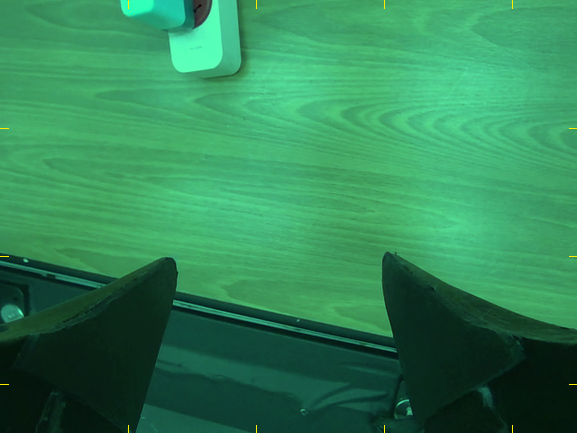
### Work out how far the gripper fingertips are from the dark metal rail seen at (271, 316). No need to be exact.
about 21 centimeters

